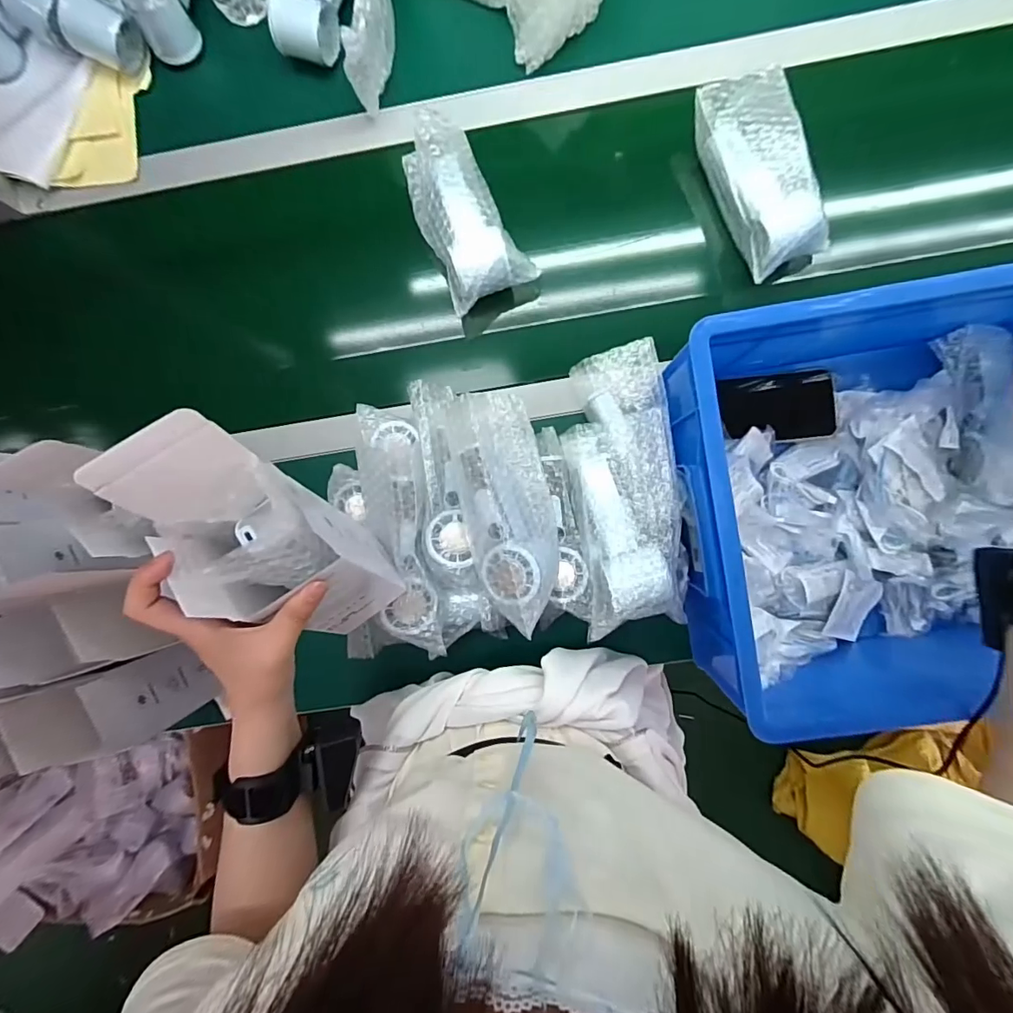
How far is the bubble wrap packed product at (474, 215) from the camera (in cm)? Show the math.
Endpoints: (416, 112), (506, 290)
Actual size: about 21.7 cm
Apparent size = sqrt((506 - 416)^2 + (290 - 112)^2) = 199 px
Focal length: about 480 px
Depth = focal length * actual size / apparent size = 480 * 21.7 / 199 = 52.3 cm
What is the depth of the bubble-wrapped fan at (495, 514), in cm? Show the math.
Endpoints: (470, 393), (529, 639)
Actual size: about 22.8 cm
Apparent size = sqrt((529 - 470)^2 + (639 - 393)^2) = 253 px
Depth = focal length * actual size / apparent size = 480 * 22.8 / 253 = 43.3 cm
